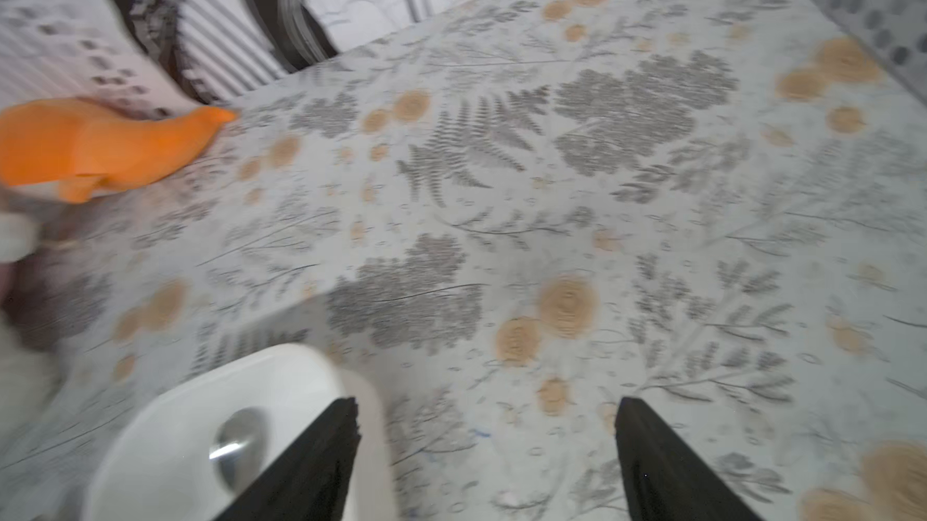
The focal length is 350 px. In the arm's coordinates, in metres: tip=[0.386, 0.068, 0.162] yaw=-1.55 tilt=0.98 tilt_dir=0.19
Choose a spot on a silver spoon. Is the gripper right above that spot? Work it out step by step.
Silver spoon: at (236, 455)
Going straight down, the gripper lands at: (545, 421)
Offset right in the picture: about -0.206 m
Offset up in the picture: about -0.021 m
Picture right, in the arm's axes = (cos(yaw), sin(yaw)) = (cos(-1.55), sin(-1.55)) = (0.021, -1.000)
Picture up, in the arm's axes = (-sin(yaw), cos(yaw)) = (1.000, 0.021)
Move = offset right * picture right + offset up * picture up = -0.206 * (0.021, -1.000) + (-0.021) * (1.000, 0.021) = (-0.025, 0.206) m
Goal = tip + move = (0.386, 0.068) + (-0.025, 0.206) = (0.361, 0.274) m
Length of the move = sqrt((-0.025)^2 + 0.206^2) = 0.208 m
Lined up (within 0.02 m)? 0.208 >= 0.02, so no
